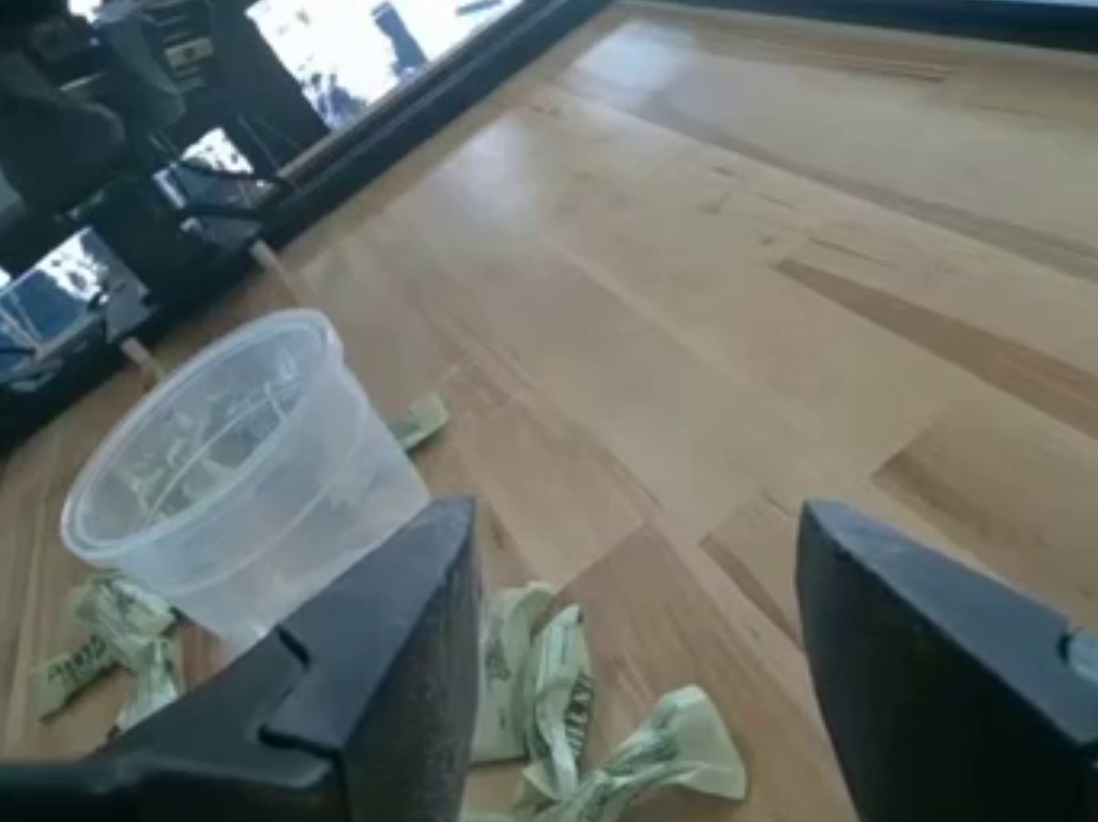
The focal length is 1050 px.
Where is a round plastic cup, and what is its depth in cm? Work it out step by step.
Pixel: (248, 483)
Edge pixels: (129, 576), (362, 390)
Apparent span = √((362 − 129)² + (576 − 390)²) = 298 px
True span ≈ 8.4 cm
Distance from the camera = focal length × true span ÷ apparent span = 1050 × 8.4 ÷ 298 = 29.6 cm
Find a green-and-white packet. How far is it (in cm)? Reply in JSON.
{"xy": [675, 752], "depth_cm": 24.0}
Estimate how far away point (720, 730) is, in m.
0.242
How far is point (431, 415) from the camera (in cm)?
43.7
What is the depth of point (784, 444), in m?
0.315
